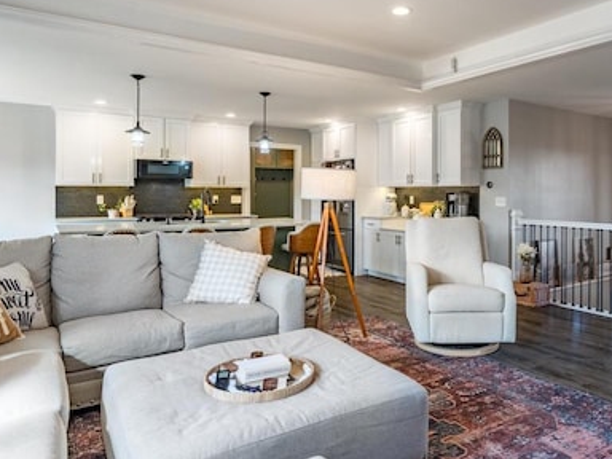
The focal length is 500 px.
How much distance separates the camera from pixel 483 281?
13.0 ft

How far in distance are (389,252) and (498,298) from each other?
3399mm

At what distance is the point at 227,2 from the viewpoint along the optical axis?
368cm

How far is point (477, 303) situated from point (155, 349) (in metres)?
2.22

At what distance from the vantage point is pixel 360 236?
301 inches

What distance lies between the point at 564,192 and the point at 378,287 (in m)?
2.80

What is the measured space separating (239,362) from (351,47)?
324 centimetres

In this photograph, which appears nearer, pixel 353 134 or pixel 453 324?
pixel 453 324

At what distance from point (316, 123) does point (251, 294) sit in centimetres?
501

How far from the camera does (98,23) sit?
370 cm

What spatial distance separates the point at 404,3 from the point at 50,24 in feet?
7.88

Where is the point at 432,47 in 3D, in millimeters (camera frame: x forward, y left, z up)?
(4478, -1179, 1691)

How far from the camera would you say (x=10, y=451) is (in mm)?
1693

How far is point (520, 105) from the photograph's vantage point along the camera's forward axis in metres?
5.68

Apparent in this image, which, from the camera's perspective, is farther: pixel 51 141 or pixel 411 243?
pixel 51 141

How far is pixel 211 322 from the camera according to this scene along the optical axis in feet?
10.6

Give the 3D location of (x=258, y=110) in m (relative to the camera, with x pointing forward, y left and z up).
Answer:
(7.01, 0.61, 1.63)

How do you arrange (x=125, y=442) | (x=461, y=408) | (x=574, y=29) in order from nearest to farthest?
(x=125, y=442) < (x=461, y=408) < (x=574, y=29)

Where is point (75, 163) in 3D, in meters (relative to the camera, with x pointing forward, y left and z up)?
(7.13, 2.96, 0.88)

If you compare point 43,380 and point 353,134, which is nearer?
point 43,380

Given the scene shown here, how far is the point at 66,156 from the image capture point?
7082 mm

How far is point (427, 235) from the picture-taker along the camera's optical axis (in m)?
4.18

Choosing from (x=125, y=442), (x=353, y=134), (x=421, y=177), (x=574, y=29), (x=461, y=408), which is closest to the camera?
(x=125, y=442)
